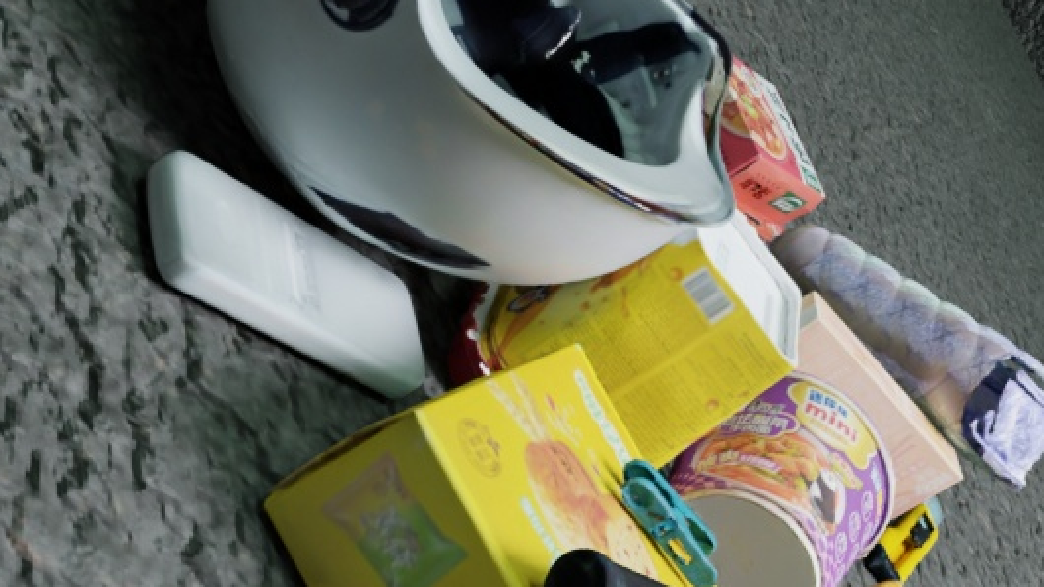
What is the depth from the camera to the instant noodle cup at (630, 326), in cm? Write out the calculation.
Edges: (457, 379), (794, 281)
Real size across the view ~ 15.3 cm
Size in pixels = sqrt((794 - 457)**2 + (379 - 281)**2) = 351 px
Focal length ~ 1810 px
Distance = focal length * real size / size in pixels = 1810 * 15.3 / 351 = 78.9 cm
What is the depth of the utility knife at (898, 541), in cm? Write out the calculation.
Edges: (938, 499), (876, 581)
Real size across the view ~ 6.6 cm
Size in pixels = sqrt((938 - 876)**2 + (581 - 499)**2) = 103 px
Distance = focal length * real size / size in pixels = 1810 * 6.6 / 103 = 116.0 cm
